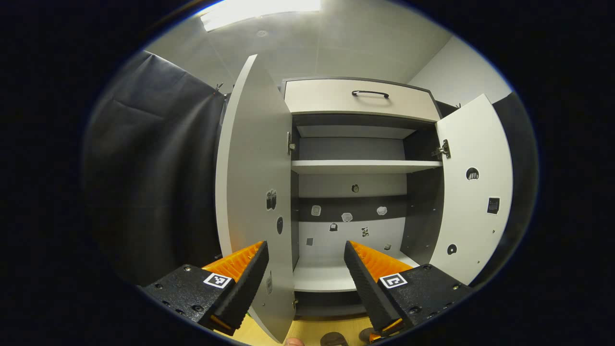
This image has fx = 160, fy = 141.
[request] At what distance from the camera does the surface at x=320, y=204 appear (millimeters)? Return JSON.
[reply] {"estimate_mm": 616}
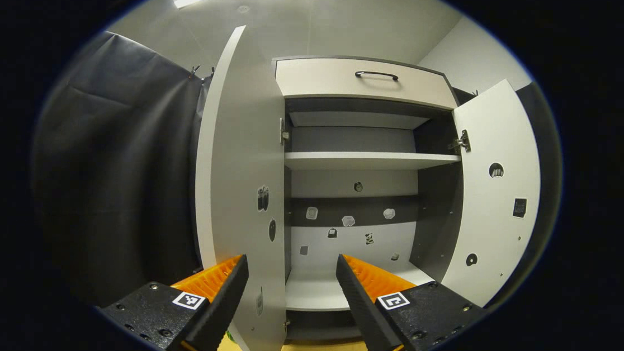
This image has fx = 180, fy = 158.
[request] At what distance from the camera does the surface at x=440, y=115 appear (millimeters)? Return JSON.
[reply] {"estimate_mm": 407}
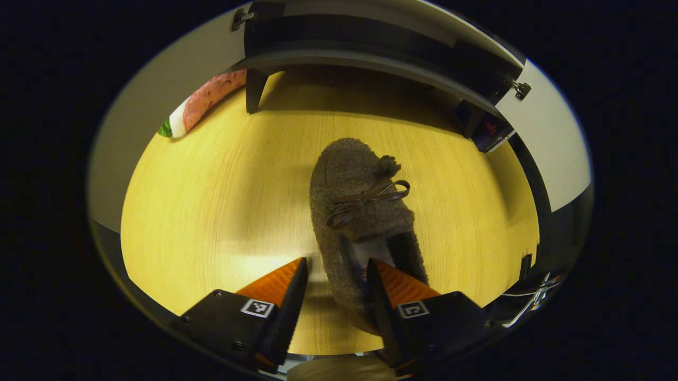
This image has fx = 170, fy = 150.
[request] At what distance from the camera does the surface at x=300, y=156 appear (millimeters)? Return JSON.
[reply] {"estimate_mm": 226}
